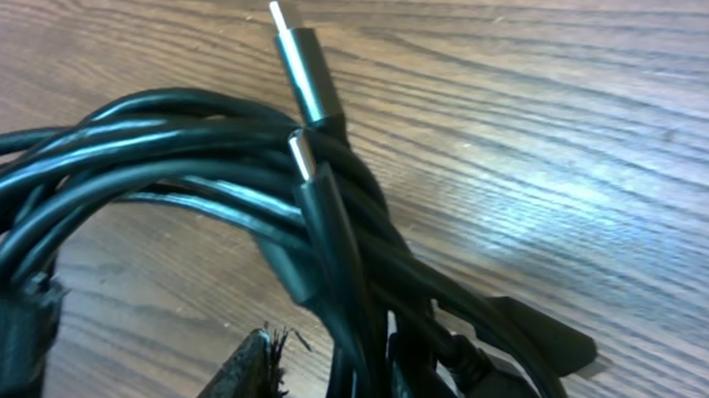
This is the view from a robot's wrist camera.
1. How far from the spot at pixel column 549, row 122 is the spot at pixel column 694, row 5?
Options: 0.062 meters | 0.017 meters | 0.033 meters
0.062 meters
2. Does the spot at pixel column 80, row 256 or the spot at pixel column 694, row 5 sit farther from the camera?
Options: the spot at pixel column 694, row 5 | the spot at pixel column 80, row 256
the spot at pixel column 80, row 256
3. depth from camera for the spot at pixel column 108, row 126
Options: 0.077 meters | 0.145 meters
0.077 meters
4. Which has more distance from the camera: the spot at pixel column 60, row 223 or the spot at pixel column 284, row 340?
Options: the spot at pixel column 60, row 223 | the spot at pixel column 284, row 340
the spot at pixel column 284, row 340
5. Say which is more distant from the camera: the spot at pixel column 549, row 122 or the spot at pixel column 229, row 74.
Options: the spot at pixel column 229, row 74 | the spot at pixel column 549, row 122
the spot at pixel column 229, row 74
